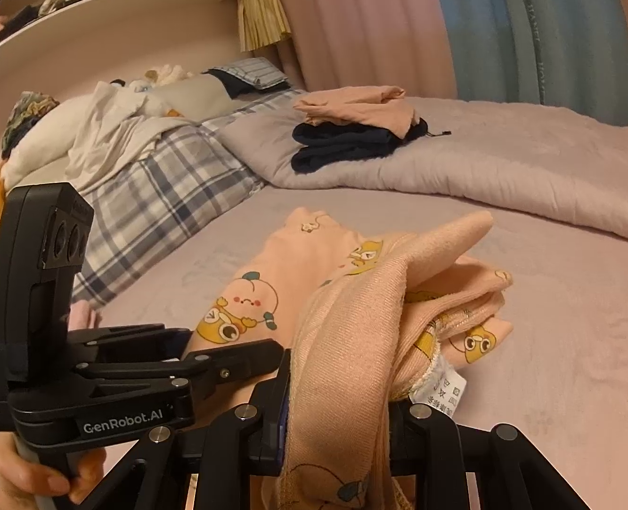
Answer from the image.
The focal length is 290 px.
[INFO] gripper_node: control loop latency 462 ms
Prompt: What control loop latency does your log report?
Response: The log reports a control loop latency of 462 ms.

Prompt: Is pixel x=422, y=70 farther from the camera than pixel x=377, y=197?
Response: yes

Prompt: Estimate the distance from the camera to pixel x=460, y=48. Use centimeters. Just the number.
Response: 78.8

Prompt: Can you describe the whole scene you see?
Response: Black gripper jaws are holding a peach garment with cartoon prints and a white tag. Behind it are a small stack of folded peach and dark clothes, a thick pale quilt and a plaid item with white fabric piled by it. Pink and blue-grey curtains hang in the background.

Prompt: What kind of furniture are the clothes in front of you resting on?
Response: A bed

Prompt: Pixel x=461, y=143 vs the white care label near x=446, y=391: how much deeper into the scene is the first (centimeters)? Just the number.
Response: 39.7

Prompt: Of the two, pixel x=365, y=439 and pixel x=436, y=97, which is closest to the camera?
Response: pixel x=365, y=439

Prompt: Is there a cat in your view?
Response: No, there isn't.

